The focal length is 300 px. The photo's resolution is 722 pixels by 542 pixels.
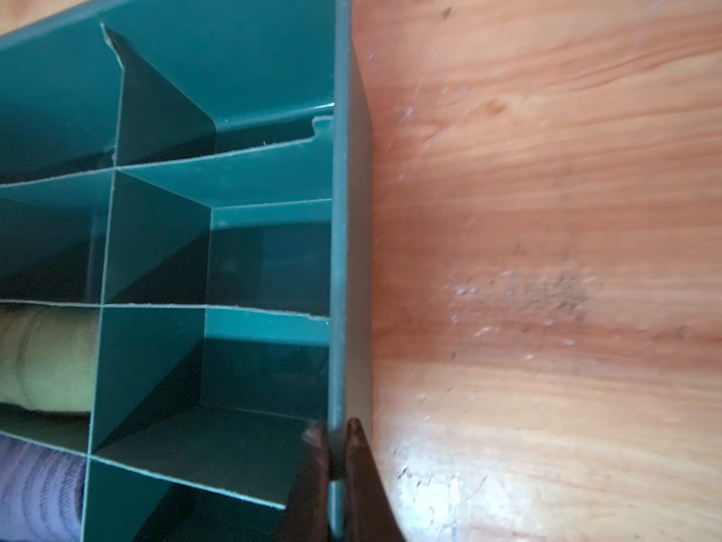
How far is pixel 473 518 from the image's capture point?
0.513 feet

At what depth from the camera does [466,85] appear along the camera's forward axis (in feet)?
0.567

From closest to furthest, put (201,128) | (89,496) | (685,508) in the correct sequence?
1. (89,496)
2. (685,508)
3. (201,128)

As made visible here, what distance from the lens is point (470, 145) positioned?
17.0cm

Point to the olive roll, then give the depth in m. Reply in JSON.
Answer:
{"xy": [25, 360], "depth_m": 0.135}

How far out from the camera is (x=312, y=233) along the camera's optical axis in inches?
6.78

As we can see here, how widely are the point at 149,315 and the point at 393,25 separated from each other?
209 mm

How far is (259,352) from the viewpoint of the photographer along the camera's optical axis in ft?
0.576

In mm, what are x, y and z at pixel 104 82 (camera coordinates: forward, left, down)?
(151, 140, -96)

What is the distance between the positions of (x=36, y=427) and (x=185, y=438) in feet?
0.234

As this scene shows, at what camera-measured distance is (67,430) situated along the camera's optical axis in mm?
133

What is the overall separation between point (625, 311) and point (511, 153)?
0.088 meters

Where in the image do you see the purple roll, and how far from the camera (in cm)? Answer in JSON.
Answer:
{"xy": [14, 488], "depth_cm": 13.4}

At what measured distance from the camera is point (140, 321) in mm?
141

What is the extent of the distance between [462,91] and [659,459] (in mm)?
188

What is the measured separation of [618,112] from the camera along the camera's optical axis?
15.8cm

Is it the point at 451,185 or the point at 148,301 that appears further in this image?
the point at 451,185

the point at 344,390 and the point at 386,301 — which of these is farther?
the point at 386,301

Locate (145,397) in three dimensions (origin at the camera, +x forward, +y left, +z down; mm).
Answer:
(144, 108, 59)
